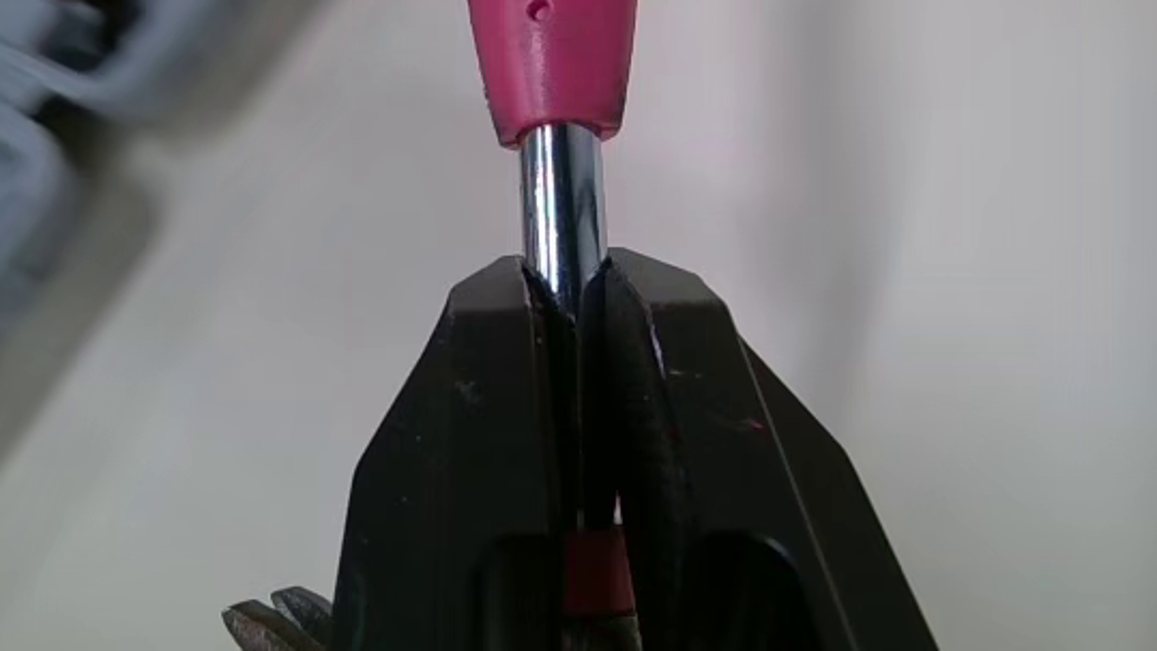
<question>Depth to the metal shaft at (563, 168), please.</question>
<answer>9.9 cm</answer>
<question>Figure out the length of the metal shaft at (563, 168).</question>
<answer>2.3 cm</answer>
